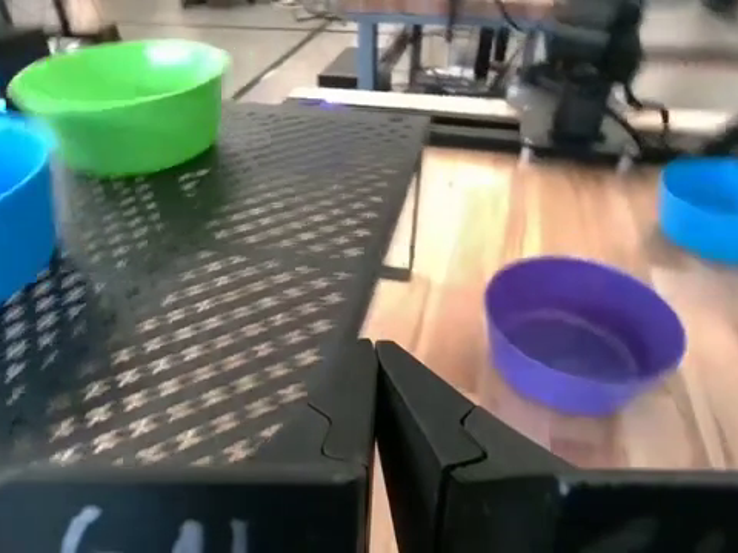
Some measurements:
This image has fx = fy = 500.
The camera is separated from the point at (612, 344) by 0.360 m.
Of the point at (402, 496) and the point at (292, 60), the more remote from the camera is the point at (292, 60).
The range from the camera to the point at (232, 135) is 0.327 m.
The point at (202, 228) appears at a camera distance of 0.241 m.
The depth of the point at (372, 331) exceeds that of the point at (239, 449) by 0.229 m.
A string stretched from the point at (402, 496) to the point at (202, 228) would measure 0.193 m.
